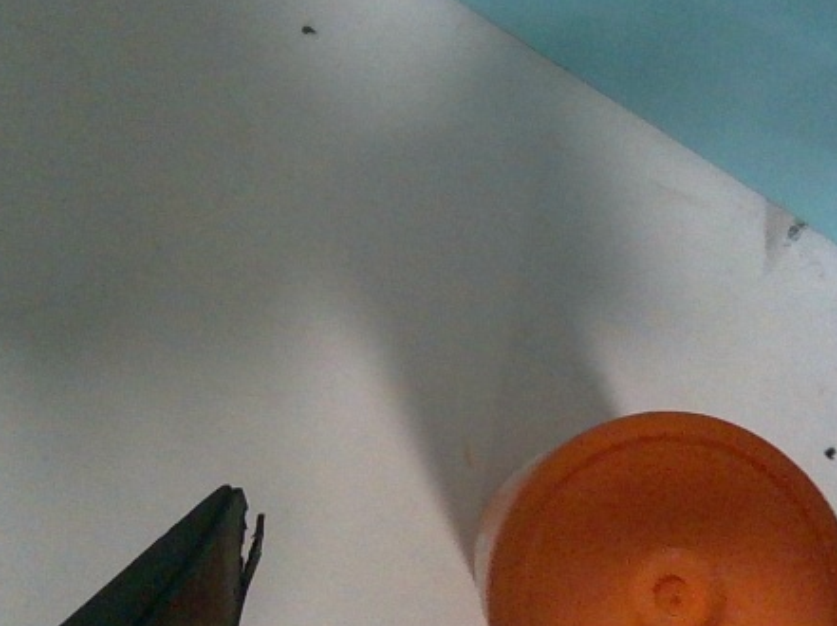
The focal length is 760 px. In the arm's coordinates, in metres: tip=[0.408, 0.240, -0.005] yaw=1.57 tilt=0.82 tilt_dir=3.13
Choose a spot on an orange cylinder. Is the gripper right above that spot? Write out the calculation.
Orange cylinder: at (667, 590)
Where the gripper would land: (519, 493)
Error right in the image ≈ 0.017 m
Error up in the image ≈ -0.012 m
Image right, in the arm's axes = (cos(yaw), sin(yaw)) = (cos(1.57), sin(1.57)) = (0.001, 1.000)
Image up, in the arm's axes = (-sin(yaw), cos(yaw)) = (-1.000, 0.001)
Move = error right × image right + error up × image up = 0.017 × (0.001, 1.000) + (-0.012) × (-1.000, 0.001) = (0.012, 0.017) m
Target = tip + move = (0.408, 0.240) + (0.012, 0.017) = (0.420, 0.257) m
Distance to move = √(0.012² + 0.017²) = 0.021 m
Lined up (within 0.02 m)? 0.021 ≥ 0.02, so no
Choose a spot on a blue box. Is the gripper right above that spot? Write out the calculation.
Blue box: at (763, 12)
Where the gripper would land: (519, 493)
Error right in the image ≈ 0.043 m
Error up in the image ≈ 0.081 m
Image right, in the arm's axes = (cos(yaw), sin(yaw)) = (cos(1.57), sin(1.57)) = (0.001, 1.000)
Image up, in the arm's axes = (-sin(yaw), cos(yaw)) = (-1.000, 0.001)
Move = error right × image right + error up × image up = 0.043 × (0.001, 1.000) + 0.081 × (-1.000, 0.001) = (-0.081, 0.043) m
Target = tip + move = (0.408, 0.240) + (-0.081, 0.043) = (0.327, 0.283) m
Distance to move = √((-0.081)² + 0.043²) = 0.092 m
Lined up (within 0.02 m)? 0.092 ≥ 0.02, so no
